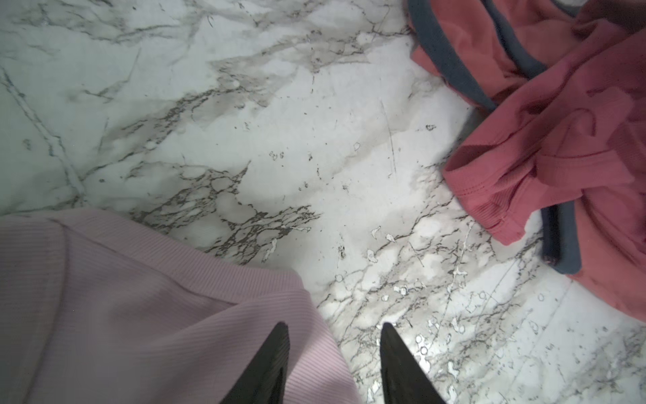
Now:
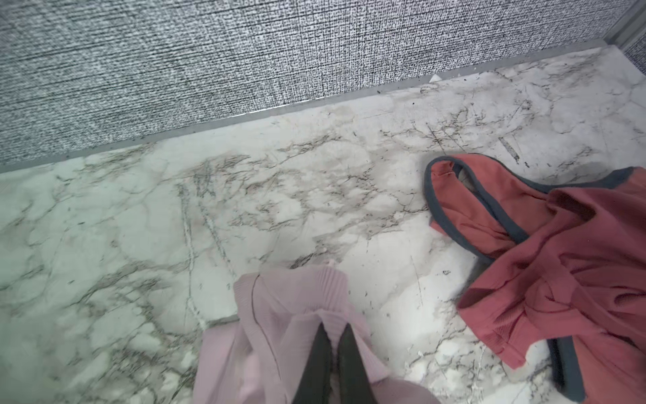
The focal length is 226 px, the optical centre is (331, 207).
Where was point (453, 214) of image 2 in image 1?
[451, 29]
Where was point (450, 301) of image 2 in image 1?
[433, 166]
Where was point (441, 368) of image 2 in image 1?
[417, 253]
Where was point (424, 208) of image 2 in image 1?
[404, 31]
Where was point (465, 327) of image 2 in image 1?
[451, 200]
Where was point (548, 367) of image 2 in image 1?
[539, 240]
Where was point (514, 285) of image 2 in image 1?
[522, 136]
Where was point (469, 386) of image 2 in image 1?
[451, 271]
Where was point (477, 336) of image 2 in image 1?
[466, 210]
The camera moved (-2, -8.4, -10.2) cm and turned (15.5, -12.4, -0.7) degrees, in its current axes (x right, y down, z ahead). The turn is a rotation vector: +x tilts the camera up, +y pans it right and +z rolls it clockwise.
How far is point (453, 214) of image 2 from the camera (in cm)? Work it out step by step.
Same point in image 1: (451, 29)
Lens distortion: small, but non-square pixels can throw off triangulation
Depth by eye ≈ 27.2 cm
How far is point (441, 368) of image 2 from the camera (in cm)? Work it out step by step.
Same point in image 1: (417, 253)
Lens distortion: small, but non-square pixels can throw off triangulation
Depth by eye ≈ 23.5 cm
